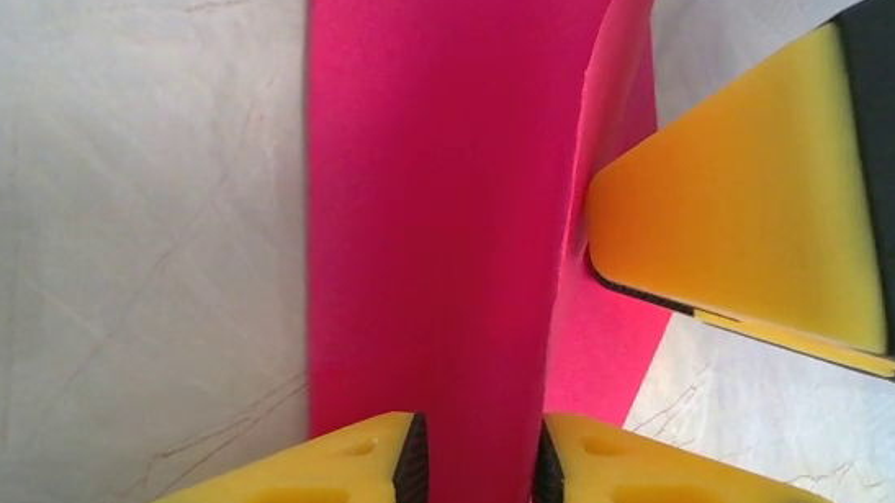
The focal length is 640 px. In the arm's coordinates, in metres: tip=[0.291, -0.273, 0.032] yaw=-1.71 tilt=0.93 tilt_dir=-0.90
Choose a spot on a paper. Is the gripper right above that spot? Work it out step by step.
Paper: at (470, 84)
Going straight down, the gripper lands at: (432, 435)
Error right in the picture ≈ 0.007 m
Error up in the picture ≈ 0.059 m
Picture right, in the arm's axes = (cos(yaw), sin(yaw)) = (cos(-1.71), sin(-1.71)) = (-0.139, -0.990)
Picture up, in the arm's axes = (-sin(yaw), cos(yaw)) = (0.990, -0.139)
Move = error right · picture right + error up · picture up = 0.007 · (-0.139, -0.990) + 0.059 · (0.990, -0.139) = (0.057, -0.015) m
New position = tip + move = (0.291, -0.273) + (0.057, -0.015) = (0.348, -0.288) m
Length of the move = √(0.057² + (-0.015)²) = 0.059 m
Lined up (within 0.02 m)? 0.059 ≥ 0.02, so no
